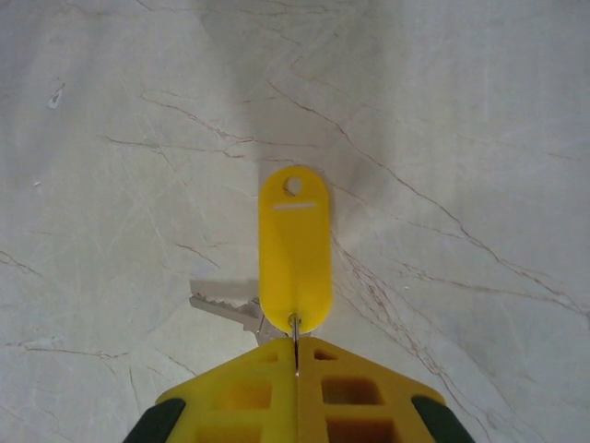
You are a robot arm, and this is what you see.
[request] to point at the oval yellow fob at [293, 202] how must the gripper move in left right and up down
Measure in inches.
[reply] 0.0 inches to the left and 1.2 inches up, then it's aligned.
[request] Looking down the gripper's axis, how far ahead of the tips is the oval yellow fob? Measure in inches.
[reply] Roughly 1.1 inches ahead of the tips.
